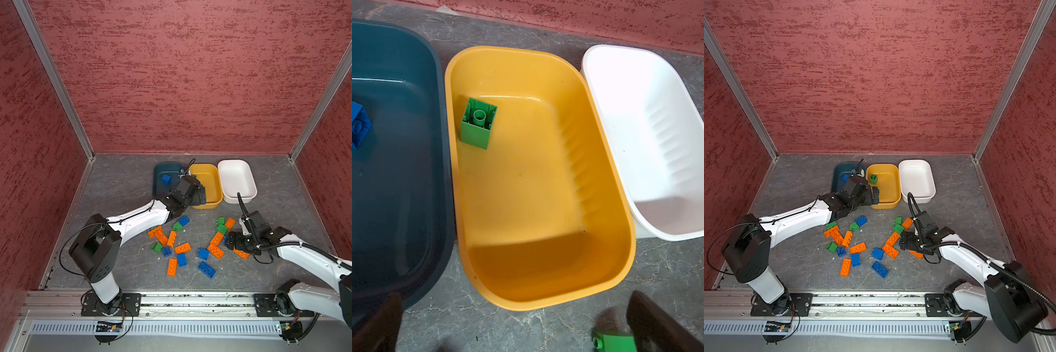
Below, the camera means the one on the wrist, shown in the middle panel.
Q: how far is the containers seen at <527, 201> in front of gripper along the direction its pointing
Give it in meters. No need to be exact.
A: 0.16 m.
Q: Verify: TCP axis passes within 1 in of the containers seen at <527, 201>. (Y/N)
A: N.
